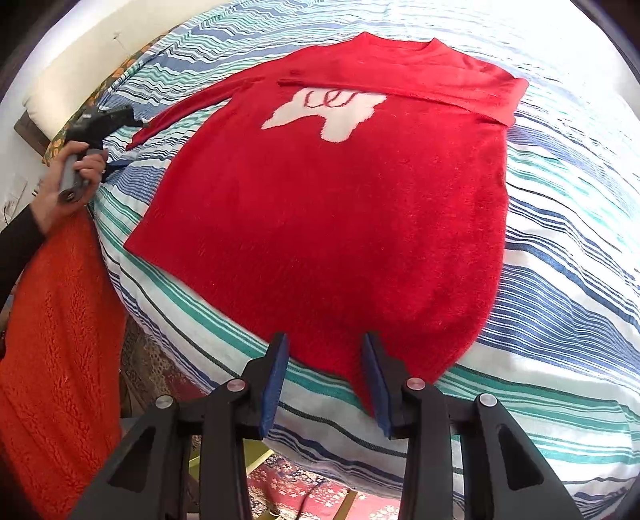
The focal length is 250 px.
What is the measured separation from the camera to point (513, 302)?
102mm

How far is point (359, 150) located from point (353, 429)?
0.184 metres

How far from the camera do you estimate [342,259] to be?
0.139 meters

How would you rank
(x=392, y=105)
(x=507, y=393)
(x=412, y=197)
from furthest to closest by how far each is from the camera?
1. (x=392, y=105)
2. (x=412, y=197)
3. (x=507, y=393)

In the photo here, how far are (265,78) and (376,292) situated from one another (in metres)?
0.356

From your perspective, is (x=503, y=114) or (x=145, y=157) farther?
(x=145, y=157)

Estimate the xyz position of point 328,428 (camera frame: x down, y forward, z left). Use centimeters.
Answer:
(7.9, 10.8, -0.3)

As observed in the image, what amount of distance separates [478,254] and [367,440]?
11.6 cm

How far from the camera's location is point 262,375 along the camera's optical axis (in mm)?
83

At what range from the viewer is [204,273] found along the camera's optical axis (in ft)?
0.521

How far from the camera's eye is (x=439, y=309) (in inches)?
4.54

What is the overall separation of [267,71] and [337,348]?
418 millimetres

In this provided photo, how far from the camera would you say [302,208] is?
159mm

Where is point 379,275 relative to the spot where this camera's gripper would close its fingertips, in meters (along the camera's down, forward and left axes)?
(-0.035, 0.002, -0.030)

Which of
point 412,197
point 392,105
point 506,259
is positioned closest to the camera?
point 506,259

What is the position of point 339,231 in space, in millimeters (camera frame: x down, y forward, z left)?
(-26, 147, -10)

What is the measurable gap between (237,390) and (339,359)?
2.37 inches

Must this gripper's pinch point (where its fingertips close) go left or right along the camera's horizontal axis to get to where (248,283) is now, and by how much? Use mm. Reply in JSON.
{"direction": "left", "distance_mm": 47}

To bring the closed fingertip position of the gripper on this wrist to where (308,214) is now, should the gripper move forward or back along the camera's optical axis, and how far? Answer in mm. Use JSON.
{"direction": "forward", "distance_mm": 27}

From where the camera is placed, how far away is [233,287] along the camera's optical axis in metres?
0.149

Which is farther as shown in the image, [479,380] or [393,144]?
[393,144]

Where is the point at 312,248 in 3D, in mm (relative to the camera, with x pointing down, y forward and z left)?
(-15, 146, 6)

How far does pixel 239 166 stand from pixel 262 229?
0.079m

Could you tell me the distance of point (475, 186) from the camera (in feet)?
0.449

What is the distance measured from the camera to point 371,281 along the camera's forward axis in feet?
0.429

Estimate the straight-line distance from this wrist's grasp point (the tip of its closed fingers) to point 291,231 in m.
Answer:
0.071

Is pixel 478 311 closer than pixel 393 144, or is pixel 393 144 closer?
pixel 478 311
